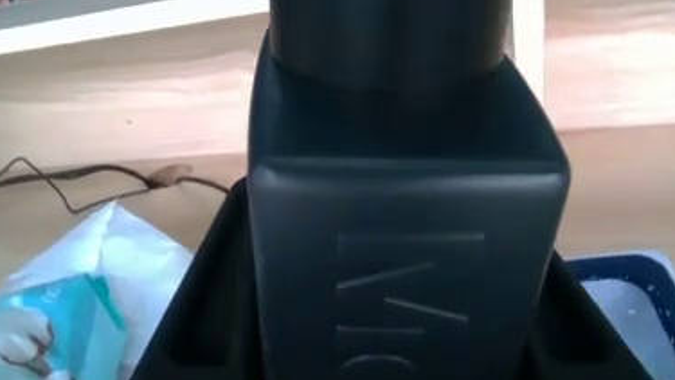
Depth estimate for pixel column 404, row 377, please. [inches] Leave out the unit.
3.1
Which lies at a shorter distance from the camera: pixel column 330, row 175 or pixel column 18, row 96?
pixel column 330, row 175
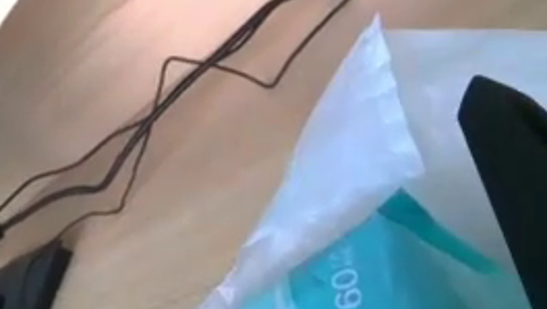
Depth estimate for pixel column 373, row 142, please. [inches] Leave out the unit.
6.1
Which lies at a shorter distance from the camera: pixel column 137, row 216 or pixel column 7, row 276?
pixel column 137, row 216
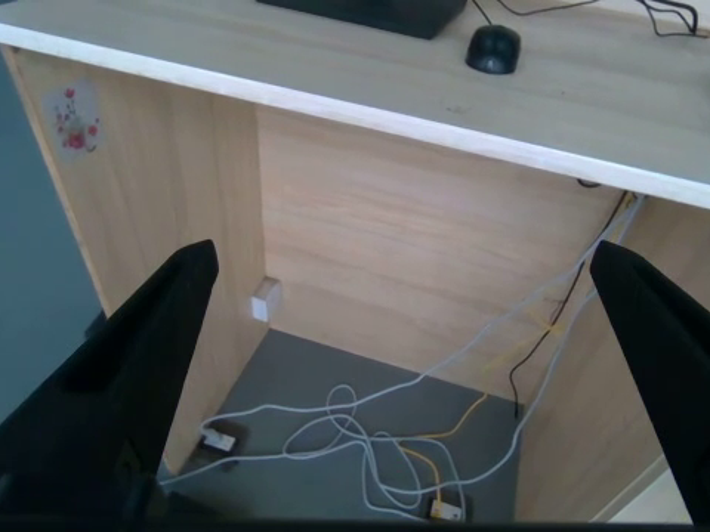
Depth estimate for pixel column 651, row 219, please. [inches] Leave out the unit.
28.7
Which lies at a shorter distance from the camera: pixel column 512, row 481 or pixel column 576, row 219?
pixel column 576, row 219
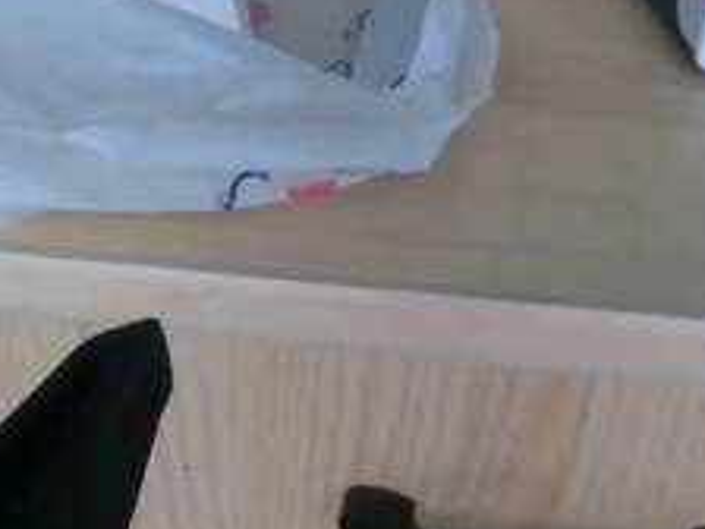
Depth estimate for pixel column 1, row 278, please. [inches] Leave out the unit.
9.7
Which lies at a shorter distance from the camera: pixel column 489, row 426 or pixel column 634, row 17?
pixel column 489, row 426
